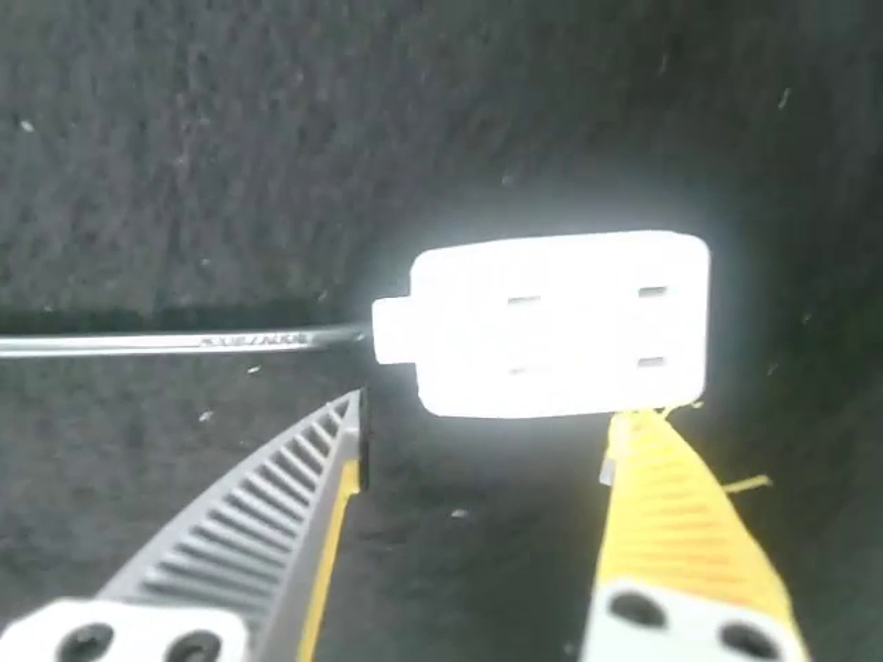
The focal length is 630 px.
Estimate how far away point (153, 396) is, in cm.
13.5
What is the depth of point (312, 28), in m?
0.118
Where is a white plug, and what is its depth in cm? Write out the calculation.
Pixel: (581, 323)
Endpoints: (374, 338), (706, 315)
Size in the image = sqrt((706 - 374)**2 + (338 - 315)**2) = 333 px
Real size ~ 6.3 cm
Depth = focal length * real size / size in the image = 630 * 6.3 / 333 = 11.9 cm
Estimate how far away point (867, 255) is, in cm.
13.3
